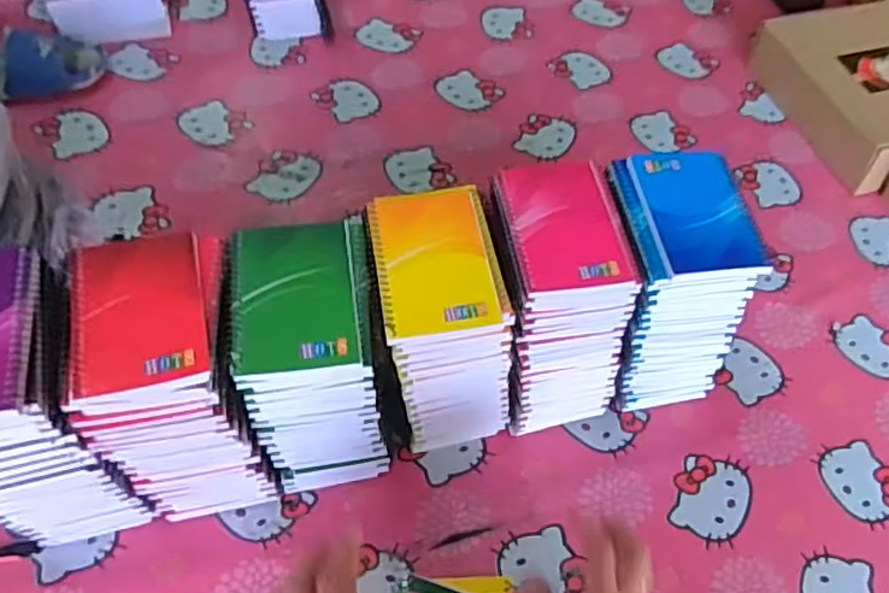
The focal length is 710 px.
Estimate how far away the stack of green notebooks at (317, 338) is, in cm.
58.1
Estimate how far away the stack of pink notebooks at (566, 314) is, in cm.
62.7
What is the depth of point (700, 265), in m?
0.591
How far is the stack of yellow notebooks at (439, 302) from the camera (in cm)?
60.6
